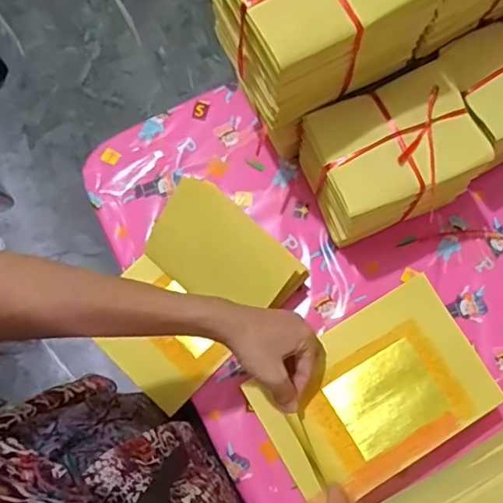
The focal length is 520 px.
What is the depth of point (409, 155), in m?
0.532
